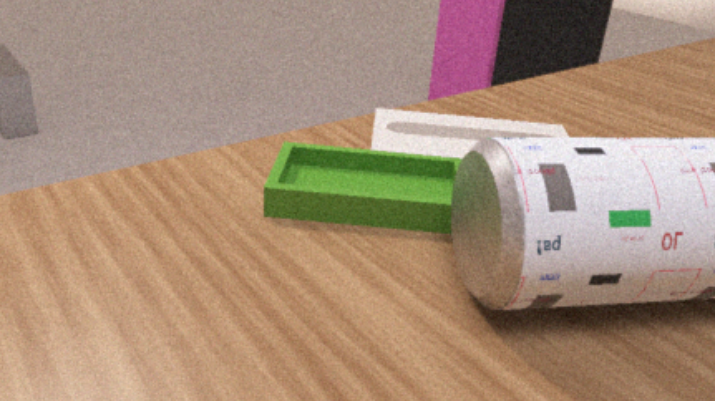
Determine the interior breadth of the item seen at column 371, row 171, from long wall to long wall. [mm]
about 34 millimetres
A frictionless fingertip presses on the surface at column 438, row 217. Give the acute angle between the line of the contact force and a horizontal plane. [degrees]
about 0 deg
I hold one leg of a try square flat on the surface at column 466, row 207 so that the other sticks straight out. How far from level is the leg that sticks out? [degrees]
about 0 deg
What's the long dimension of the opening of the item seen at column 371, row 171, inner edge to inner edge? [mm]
about 70 millimetres
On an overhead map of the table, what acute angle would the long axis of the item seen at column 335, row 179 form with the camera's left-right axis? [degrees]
about 4 deg
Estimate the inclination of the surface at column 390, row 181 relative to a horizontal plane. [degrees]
about 1 deg
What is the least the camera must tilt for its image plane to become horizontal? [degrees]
about 60 deg
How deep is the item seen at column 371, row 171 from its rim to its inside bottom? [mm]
about 8 millimetres
